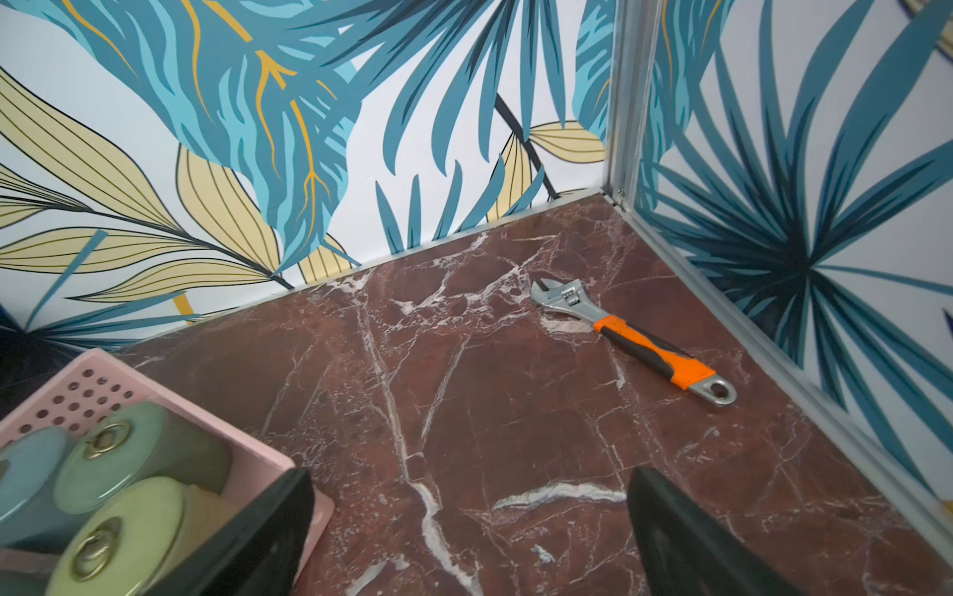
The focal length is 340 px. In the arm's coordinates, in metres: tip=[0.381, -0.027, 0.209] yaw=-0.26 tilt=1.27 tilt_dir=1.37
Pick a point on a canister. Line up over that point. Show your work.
Canister: at (144, 443)
Spot straight below the gripper: (529, 588)
Error right in the picture ~ -0.289 m
Error up in the picture ~ 0.079 m
Picture right, in the arm's axes = (cos(yaw), sin(yaw)) = (cos(-0.26), sin(-0.26)) = (0.966, -0.257)
Picture up, in the arm's axes = (-sin(yaw), cos(yaw)) = (0.257, 0.966)
Move = error right * picture right + error up * picture up = -0.289 * (0.966, -0.257) + 0.079 * (0.257, 0.966) = (-0.259, 0.151) m
Target = tip + move = (0.381, -0.027) + (-0.259, 0.151) = (0.122, 0.124) m
Length of the move = sqrt((-0.259)**2 + 0.151**2) = 0.300 m
Already lined up (within 0.02 m)? 0.300 >= 0.02, so no
